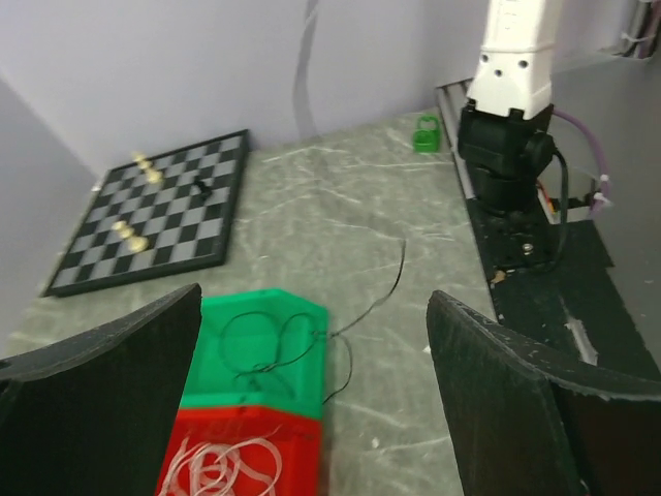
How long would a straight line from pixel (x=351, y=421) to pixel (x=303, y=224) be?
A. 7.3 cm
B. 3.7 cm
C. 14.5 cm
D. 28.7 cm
D.
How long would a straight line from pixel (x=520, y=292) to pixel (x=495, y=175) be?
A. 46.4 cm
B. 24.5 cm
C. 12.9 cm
C.
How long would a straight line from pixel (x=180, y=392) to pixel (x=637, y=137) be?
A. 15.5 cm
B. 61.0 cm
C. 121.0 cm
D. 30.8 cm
B.
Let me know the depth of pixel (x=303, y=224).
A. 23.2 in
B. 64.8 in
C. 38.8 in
A.
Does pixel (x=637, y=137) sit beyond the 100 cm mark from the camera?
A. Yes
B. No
B.
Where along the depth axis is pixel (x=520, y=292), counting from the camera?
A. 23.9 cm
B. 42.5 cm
B.
